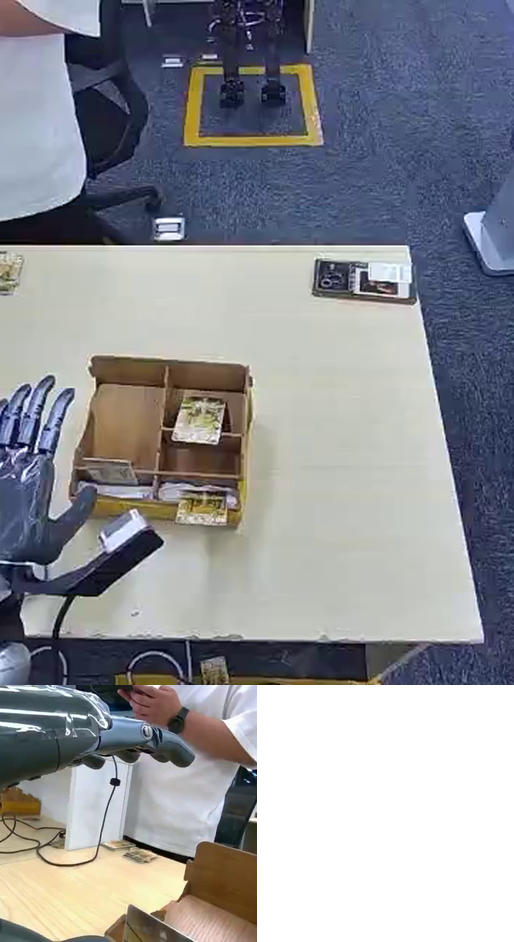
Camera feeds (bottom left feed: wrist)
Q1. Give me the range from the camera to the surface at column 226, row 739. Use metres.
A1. Around 0.565 metres

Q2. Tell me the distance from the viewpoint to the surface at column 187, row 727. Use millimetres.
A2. Around 572 millimetres

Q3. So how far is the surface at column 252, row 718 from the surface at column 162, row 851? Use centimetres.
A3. Around 41.6 centimetres

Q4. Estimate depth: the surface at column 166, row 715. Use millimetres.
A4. Around 565 millimetres

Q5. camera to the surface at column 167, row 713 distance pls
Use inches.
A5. Around 22.1 inches

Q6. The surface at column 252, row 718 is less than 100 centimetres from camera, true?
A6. Yep

